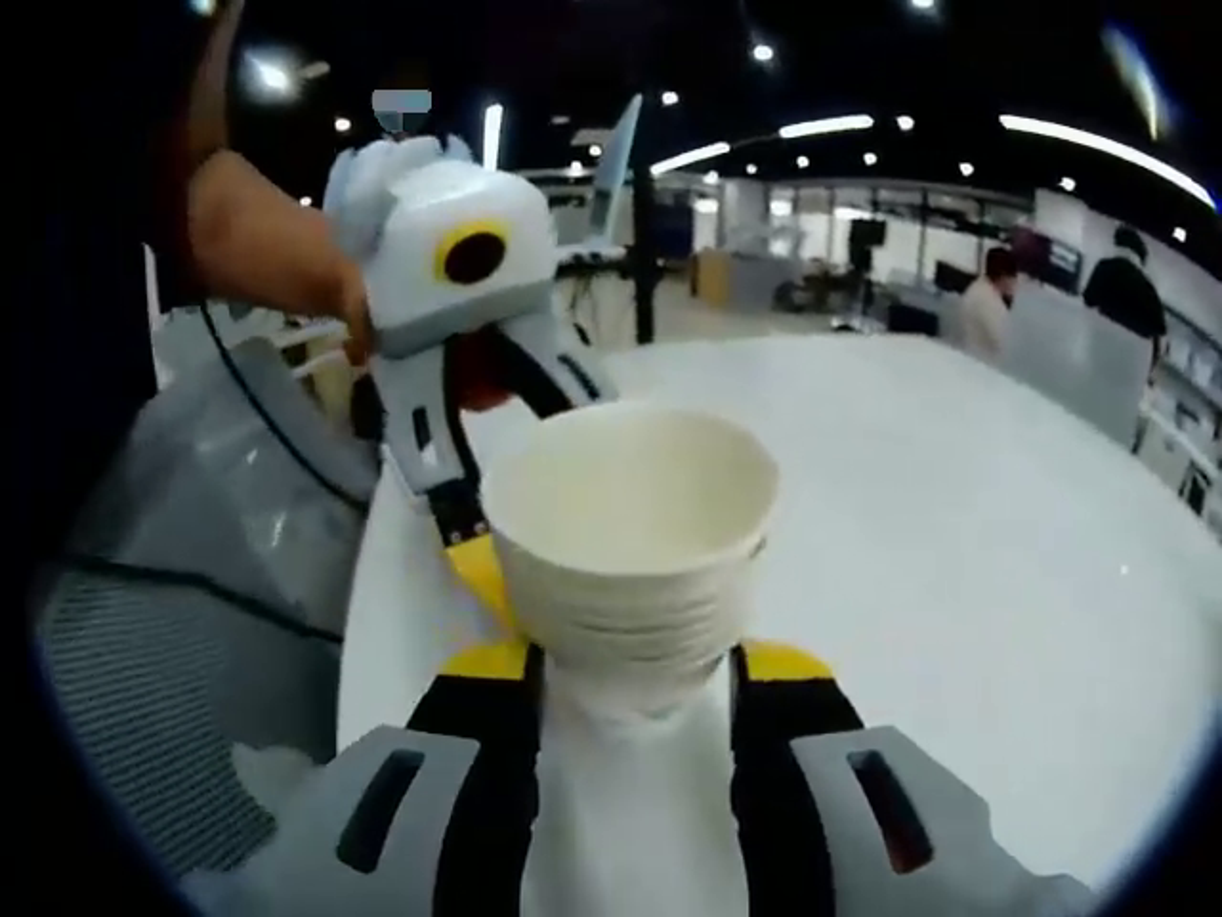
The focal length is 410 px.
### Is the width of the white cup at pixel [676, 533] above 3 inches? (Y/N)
N.

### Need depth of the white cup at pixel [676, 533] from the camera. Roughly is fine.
Estimated at 3 inches.

